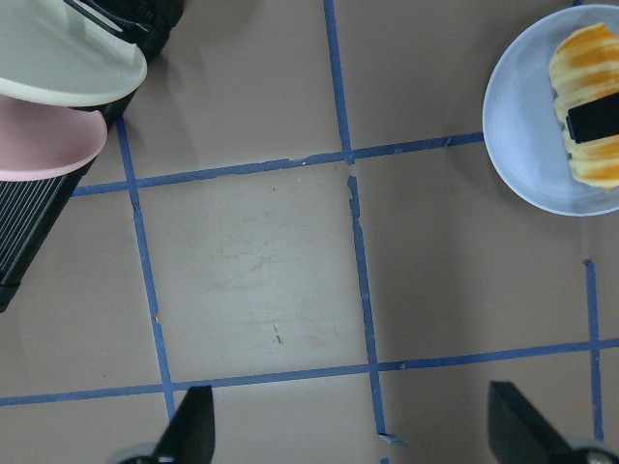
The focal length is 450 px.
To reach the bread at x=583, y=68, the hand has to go right.
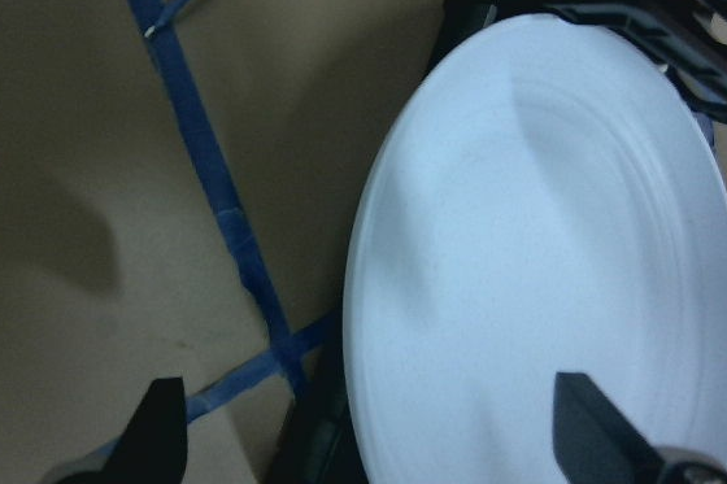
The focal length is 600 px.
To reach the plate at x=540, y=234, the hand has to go right.
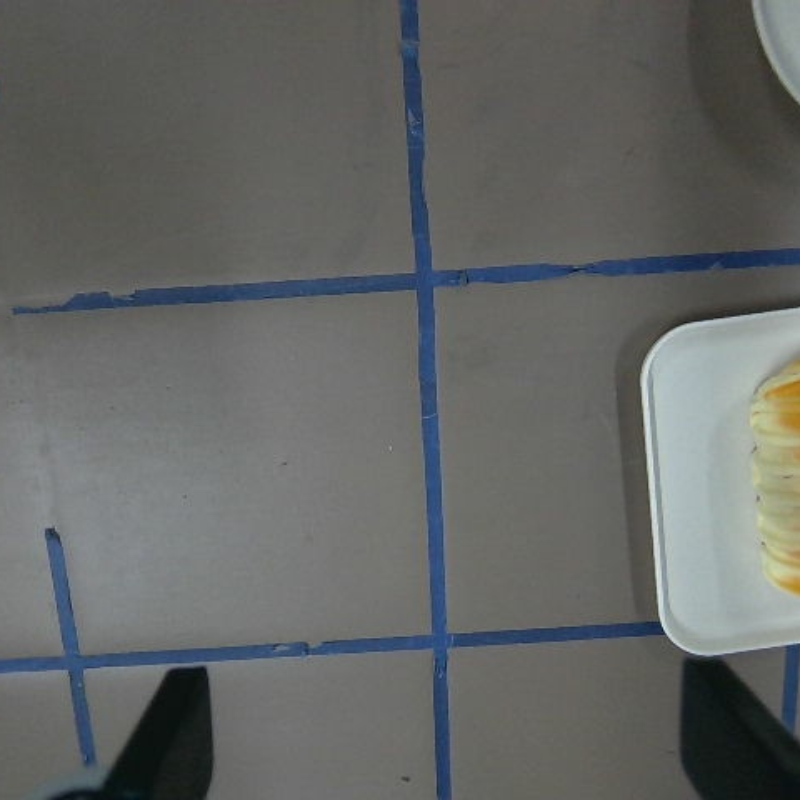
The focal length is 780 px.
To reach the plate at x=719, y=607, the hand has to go right.
